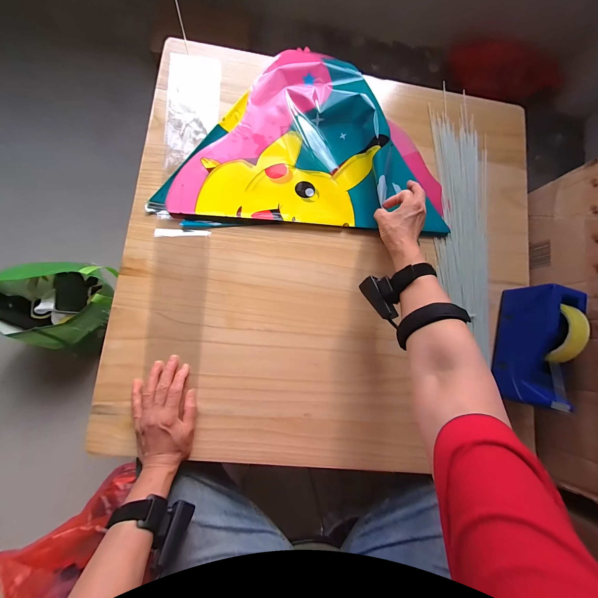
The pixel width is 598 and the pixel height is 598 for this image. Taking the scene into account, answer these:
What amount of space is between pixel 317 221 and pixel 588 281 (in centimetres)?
48.5

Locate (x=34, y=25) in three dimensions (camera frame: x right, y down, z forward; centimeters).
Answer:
(-128.7, -133.1, 128.6)

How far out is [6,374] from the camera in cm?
97.3

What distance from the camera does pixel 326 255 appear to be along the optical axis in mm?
493

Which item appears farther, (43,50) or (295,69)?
(43,50)

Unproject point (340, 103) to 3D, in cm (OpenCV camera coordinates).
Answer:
(8.0, -37.3, 50.3)

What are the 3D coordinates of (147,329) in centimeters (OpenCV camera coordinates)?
(-25.7, 5.2, 45.0)

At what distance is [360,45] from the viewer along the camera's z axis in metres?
1.26

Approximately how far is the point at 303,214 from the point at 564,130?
1642 millimetres

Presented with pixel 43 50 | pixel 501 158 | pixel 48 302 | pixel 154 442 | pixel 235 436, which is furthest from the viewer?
pixel 43 50

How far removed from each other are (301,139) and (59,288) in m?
0.81

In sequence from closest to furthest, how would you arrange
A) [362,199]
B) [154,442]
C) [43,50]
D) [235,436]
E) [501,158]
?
1. [154,442]
2. [235,436]
3. [362,199]
4. [501,158]
5. [43,50]

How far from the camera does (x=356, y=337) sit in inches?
18.83

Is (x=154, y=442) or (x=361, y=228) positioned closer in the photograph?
(x=154, y=442)

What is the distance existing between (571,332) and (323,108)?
0.57 metres

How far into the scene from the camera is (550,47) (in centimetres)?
113.6

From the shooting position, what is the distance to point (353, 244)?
500 millimetres

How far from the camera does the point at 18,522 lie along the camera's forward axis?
908 millimetres

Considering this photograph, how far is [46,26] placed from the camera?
4.330ft

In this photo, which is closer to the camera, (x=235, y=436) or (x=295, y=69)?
(x=235, y=436)

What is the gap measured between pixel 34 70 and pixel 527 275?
2.14 metres

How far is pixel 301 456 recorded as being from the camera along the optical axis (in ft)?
1.49

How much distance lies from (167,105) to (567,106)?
1684 millimetres
